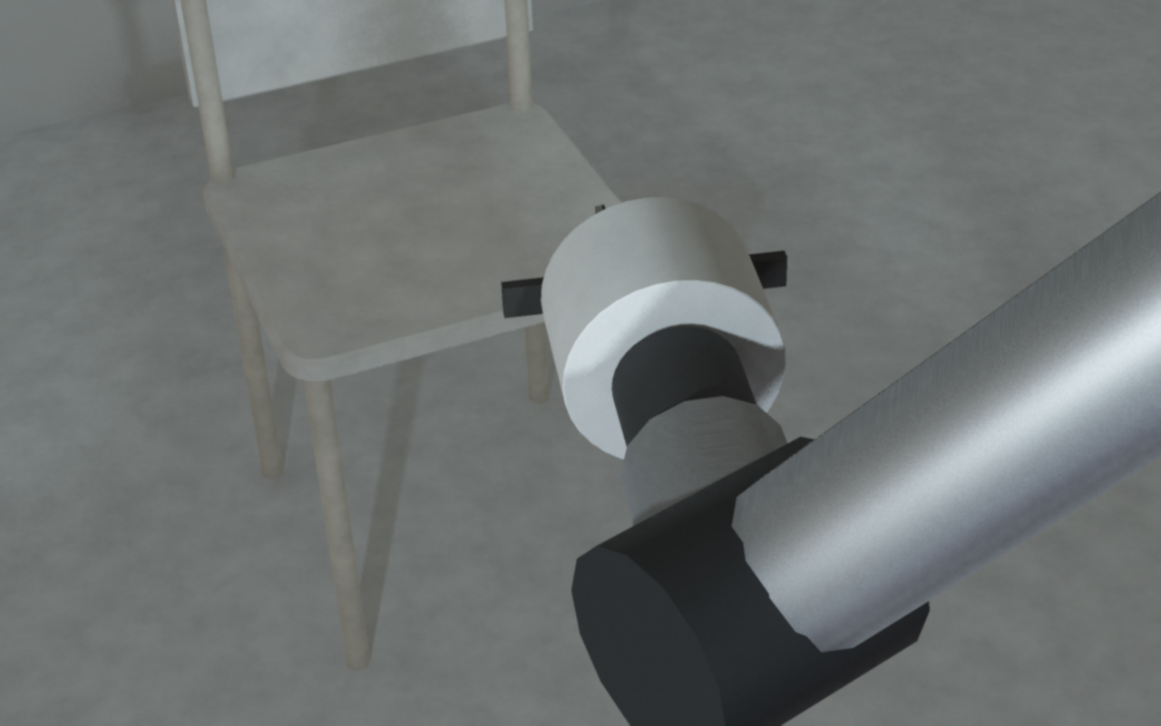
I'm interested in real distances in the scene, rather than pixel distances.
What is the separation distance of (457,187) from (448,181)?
0.060 feet

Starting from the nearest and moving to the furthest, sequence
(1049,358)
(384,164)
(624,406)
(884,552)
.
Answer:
1. (1049,358)
2. (884,552)
3. (624,406)
4. (384,164)

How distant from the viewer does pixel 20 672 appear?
2348 millimetres

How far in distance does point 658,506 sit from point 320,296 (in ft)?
5.017

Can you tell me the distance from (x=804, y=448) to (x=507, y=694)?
1.732 m

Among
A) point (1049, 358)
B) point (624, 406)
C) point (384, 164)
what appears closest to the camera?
point (1049, 358)

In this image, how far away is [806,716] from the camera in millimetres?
2250

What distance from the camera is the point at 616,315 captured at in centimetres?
71.6

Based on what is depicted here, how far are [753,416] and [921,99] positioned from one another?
2.752m

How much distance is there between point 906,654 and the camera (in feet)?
7.615

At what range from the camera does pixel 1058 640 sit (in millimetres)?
2331

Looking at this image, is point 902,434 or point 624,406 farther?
point 624,406

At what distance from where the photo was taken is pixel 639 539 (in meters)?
0.610

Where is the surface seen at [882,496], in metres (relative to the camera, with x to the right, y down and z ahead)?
(0.087, 0.038, 0.568)

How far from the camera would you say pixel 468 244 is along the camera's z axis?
87.12 inches

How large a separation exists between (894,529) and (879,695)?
1.754 m

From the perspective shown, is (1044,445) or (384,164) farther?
(384,164)

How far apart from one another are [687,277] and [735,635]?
0.550 feet

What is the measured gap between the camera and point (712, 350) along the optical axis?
27.97 inches

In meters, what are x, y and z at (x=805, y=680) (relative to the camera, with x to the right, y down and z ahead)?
(0.069, 0.097, 0.607)

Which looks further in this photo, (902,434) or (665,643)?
(665,643)

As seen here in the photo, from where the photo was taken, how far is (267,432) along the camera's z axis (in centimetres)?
256.5

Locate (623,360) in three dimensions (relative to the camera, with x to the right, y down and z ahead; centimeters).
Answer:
(1.6, -0.1, 72.2)
